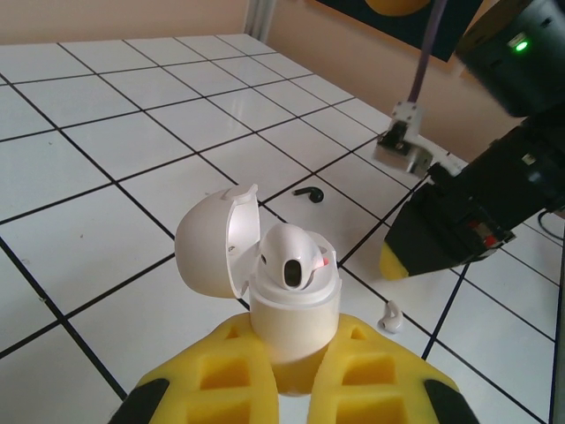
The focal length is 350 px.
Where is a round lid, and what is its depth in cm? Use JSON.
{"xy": [218, 233], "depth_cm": 7.9}
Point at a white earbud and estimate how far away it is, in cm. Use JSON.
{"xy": [393, 318], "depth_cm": 29.6}
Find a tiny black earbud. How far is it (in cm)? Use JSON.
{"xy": [314, 193], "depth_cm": 38.3}
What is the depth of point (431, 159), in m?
0.303
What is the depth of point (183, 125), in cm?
42.6
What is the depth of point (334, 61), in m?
0.726
